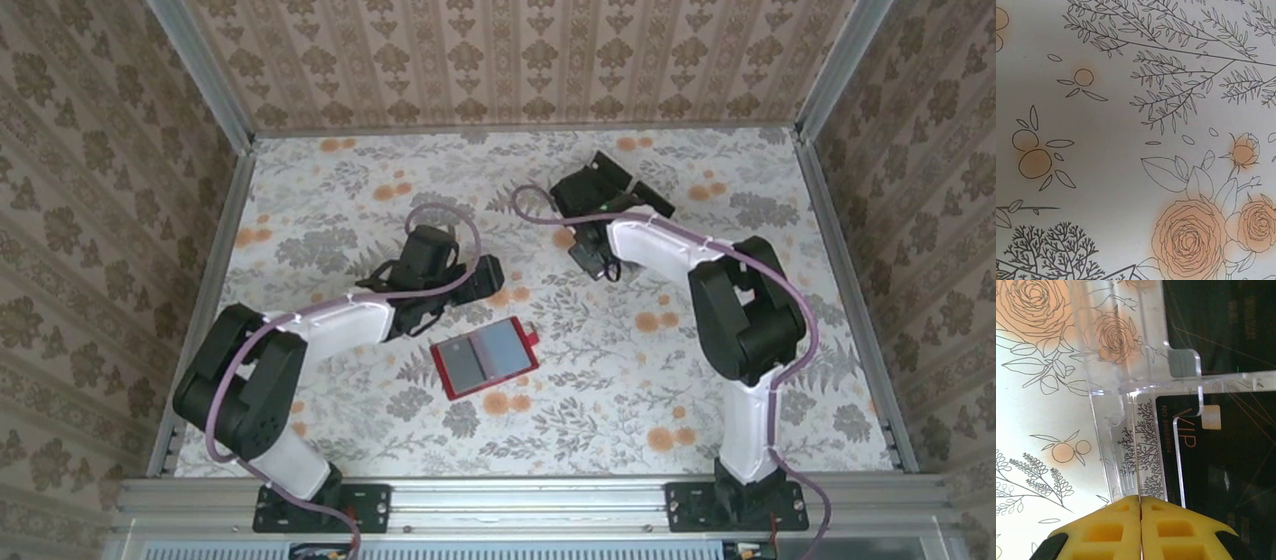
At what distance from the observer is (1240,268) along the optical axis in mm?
171

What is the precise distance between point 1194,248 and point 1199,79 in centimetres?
8.4

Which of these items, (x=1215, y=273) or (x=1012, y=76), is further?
(x=1215, y=273)

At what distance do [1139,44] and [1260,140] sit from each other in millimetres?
82

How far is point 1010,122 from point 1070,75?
0.105 feet

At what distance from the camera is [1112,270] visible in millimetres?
148

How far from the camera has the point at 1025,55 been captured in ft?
0.484

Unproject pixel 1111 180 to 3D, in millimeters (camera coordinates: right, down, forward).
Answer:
(-10, 17, 153)

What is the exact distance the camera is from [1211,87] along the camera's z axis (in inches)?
7.11

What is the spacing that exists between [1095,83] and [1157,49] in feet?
0.122

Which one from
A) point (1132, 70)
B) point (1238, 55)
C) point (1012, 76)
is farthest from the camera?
point (1238, 55)

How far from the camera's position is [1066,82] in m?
0.152

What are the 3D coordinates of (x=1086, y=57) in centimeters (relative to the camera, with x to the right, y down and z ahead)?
(-2.2, -3.7, 15.7)

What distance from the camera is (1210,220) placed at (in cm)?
16.9

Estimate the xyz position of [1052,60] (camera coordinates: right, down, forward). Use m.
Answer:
(-0.035, -0.034, 0.151)

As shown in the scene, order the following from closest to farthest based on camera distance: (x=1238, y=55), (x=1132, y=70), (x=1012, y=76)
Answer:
(x=1012, y=76) < (x=1132, y=70) < (x=1238, y=55)

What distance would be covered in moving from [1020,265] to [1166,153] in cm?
7.6

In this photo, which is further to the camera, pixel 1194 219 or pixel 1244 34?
pixel 1244 34

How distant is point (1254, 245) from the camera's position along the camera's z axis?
6.92 inches

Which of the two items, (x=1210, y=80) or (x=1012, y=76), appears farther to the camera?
(x=1210, y=80)

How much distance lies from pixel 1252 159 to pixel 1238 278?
6.0 cm

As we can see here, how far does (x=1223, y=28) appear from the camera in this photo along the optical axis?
0.622 ft

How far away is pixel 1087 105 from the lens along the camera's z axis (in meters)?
0.154
